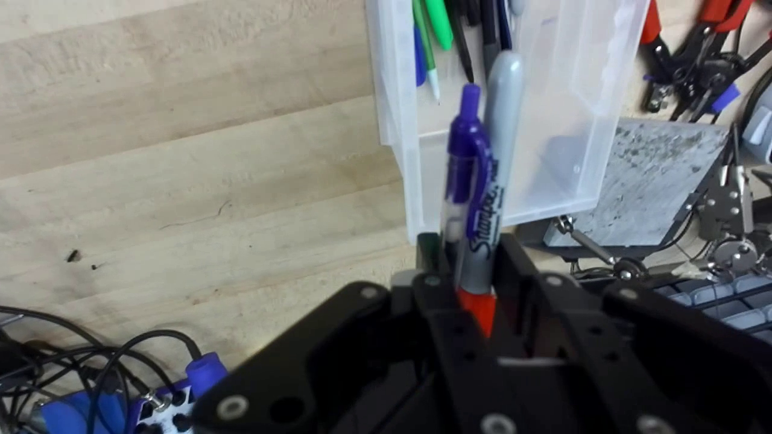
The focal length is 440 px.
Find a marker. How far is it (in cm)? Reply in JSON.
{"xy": [505, 80], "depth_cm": 13.2}
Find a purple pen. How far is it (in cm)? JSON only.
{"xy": [465, 179], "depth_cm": 14.4}
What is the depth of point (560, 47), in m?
0.381
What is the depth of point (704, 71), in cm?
41.1
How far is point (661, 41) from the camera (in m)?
0.387
